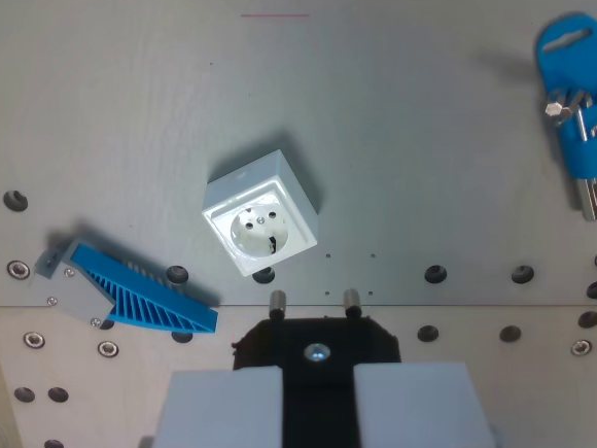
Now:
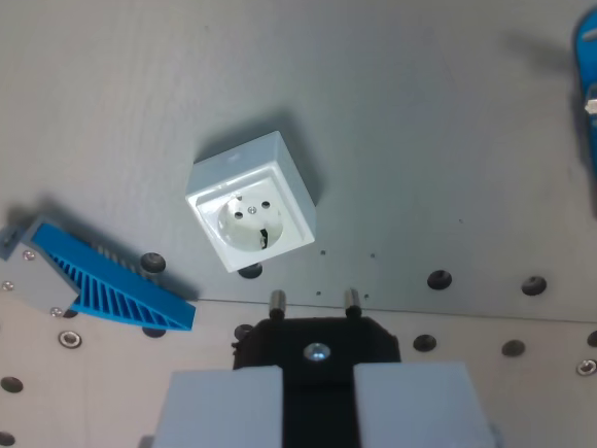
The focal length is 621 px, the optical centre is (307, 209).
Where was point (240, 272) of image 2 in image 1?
[254, 277]
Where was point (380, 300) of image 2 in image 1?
[383, 295]
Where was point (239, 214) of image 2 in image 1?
[249, 225]
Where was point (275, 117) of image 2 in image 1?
[276, 137]
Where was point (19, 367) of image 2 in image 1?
[64, 377]
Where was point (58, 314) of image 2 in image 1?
[97, 324]
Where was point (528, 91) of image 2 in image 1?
[498, 99]
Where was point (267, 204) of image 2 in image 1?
[273, 214]
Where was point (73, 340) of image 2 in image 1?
[111, 349]
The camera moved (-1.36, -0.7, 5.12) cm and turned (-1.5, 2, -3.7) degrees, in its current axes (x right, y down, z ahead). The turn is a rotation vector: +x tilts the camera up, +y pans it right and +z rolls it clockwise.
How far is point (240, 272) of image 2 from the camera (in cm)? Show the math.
In image 1: (254, 277)
Lens distortion: small
With the camera's turn undone = (254, 277) rotated by (1.5, -2, 3.7) degrees = (228, 257)
Shift in y = 257 − 272 = -15 px
Pixels from centre = 257 − 209 = 48 px
Depth = (focal length × move down − pixels from centre × move ahead) / shift = (621 × (-0.7) − 48 × 5.12) / (-15) = (-434.7 − 245.76) / (-15) = -680.46 / (-15) = 45.4 cm
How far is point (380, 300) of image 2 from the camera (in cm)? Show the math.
In image 1: (383, 295)
Lens distortion: small
With the camera's turn undone = (383, 295) rotated by (1.5, -2, 3.7) degrees = (356, 282)
Shift in x = 356 − 380 = -24 px
Pixels from centre = 356 − 307 = 49 px
Depth = (focal length × move right − pixels from centre × move ahead) / shift = (621 × (-1.36) − 49 × 5.12) / (-24) = (-844.56 − 250.88) / (-24) = -1095.44 / (-24) = 45.6 cm
